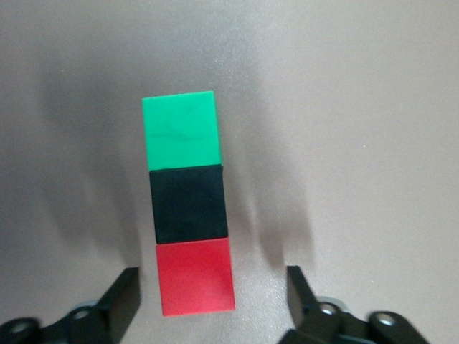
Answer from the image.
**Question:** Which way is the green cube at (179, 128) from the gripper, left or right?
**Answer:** left

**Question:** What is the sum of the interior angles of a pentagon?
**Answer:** The interior angles of a pentagon sum to 540 degrees.

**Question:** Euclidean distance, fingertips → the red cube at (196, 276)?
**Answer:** 38 mm

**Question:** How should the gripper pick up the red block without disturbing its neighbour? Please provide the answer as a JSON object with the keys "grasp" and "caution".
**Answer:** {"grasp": "Close the fingers on the left and right sides of the block", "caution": "Lift it straight up slowly so that the adjoining black block is not dragged"}

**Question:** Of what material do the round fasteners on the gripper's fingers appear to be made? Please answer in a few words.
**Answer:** Shiny metal

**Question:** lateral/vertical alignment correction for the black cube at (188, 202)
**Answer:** left 9 mm; up 50 mm

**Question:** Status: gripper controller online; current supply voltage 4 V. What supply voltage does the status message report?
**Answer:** The reported supply voltage is 4 V.

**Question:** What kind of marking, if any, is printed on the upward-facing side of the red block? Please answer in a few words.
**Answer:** None; it is plain

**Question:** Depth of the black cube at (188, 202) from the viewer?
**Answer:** 130 mm

